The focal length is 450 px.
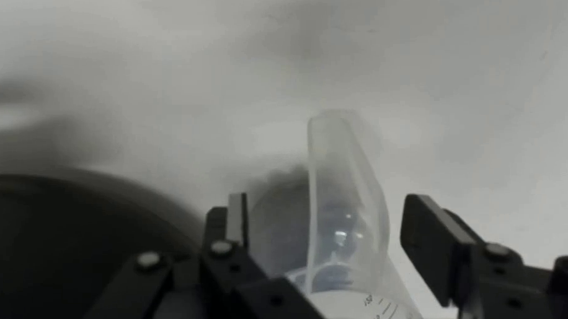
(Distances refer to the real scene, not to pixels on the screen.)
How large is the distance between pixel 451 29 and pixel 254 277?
0.522 feet

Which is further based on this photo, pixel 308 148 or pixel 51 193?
pixel 308 148

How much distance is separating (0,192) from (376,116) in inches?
7.12

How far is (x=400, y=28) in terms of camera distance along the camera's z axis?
8.35 inches

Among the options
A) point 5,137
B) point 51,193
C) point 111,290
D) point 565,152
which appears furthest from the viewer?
point 565,152

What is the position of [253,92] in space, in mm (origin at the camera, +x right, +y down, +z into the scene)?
(-15, -33, 222)

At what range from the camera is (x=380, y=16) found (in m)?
0.209

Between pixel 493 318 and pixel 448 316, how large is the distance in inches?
9.23

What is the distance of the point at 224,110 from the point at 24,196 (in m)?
0.101

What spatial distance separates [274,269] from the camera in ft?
0.866

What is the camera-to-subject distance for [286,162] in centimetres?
24.3

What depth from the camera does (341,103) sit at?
8.99 inches

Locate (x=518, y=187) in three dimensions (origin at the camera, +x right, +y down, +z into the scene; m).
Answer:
(0.127, 0.016, 0.261)

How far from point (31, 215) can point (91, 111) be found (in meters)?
0.061

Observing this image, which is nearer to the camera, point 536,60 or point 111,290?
point 111,290

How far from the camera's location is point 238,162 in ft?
0.790

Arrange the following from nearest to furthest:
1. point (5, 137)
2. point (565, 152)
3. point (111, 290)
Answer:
point (111, 290), point (5, 137), point (565, 152)

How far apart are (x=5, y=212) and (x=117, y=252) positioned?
0.049 m

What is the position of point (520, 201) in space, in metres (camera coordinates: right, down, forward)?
(0.131, 0.023, 0.266)

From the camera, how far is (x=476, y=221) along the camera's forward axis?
0.890ft

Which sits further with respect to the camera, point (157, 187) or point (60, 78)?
point (157, 187)

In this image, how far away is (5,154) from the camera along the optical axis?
0.751ft

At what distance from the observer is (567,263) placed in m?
0.125
